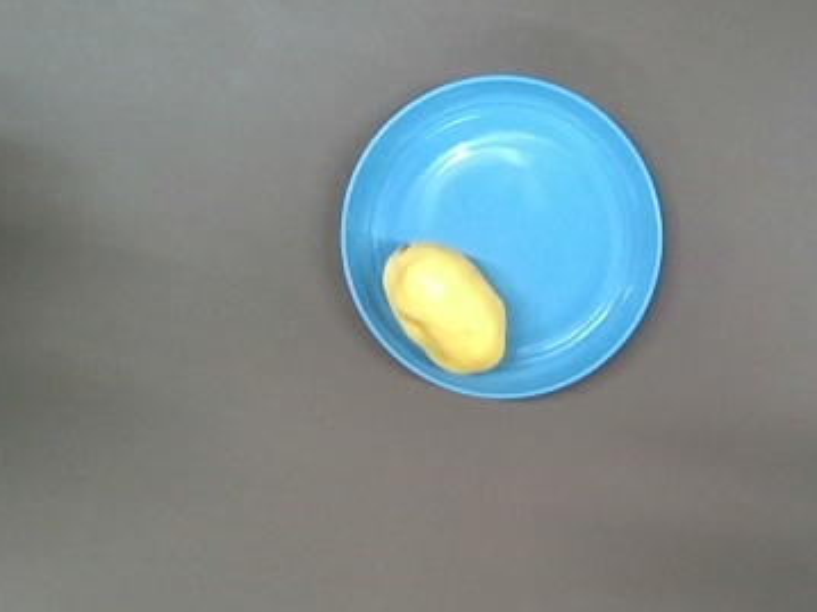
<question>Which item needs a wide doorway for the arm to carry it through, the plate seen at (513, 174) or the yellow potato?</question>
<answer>the plate</answer>
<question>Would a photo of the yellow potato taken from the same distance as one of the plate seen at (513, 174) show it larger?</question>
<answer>no</answer>
